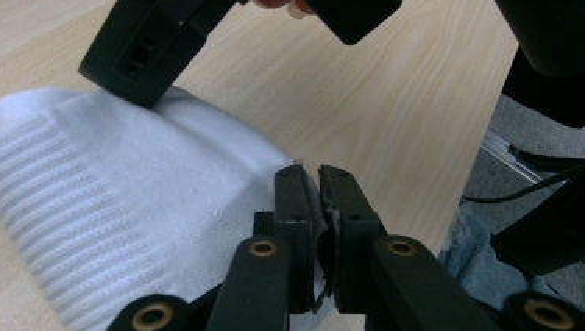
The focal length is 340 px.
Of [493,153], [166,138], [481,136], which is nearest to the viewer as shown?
[166,138]

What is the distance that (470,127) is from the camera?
0.632 feet

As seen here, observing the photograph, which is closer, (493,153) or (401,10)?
(401,10)

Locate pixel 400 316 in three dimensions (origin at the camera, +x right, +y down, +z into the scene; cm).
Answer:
(1.8, 2.5, 5.6)

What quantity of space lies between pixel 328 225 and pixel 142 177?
0.05 metres

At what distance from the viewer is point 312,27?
19.3 centimetres

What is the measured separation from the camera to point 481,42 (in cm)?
23.8

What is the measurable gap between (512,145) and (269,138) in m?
1.27

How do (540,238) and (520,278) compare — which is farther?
(540,238)

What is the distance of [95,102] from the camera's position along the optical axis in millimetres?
94

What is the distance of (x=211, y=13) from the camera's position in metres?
0.08

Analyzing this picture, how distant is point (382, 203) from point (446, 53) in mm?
127

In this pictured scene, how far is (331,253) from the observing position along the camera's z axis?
85 mm

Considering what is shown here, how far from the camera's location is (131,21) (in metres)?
0.09

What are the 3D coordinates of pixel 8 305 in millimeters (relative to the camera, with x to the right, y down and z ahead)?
(-83, 41, 96)

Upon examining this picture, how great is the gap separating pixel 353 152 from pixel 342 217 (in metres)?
0.09

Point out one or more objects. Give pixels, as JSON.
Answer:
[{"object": "rolled white sock", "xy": [109, 200]}]

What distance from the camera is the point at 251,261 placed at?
0.06 m
